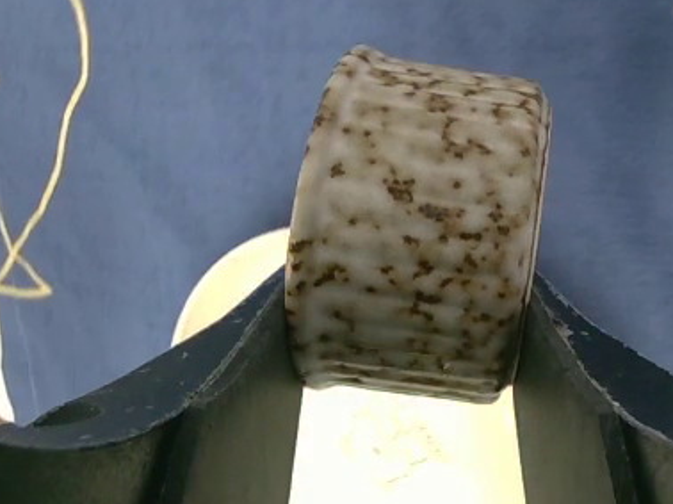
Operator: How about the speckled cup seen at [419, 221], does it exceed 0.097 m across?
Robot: Nope
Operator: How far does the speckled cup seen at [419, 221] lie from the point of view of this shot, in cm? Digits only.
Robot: 11.2
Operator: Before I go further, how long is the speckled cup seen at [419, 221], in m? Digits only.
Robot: 0.059
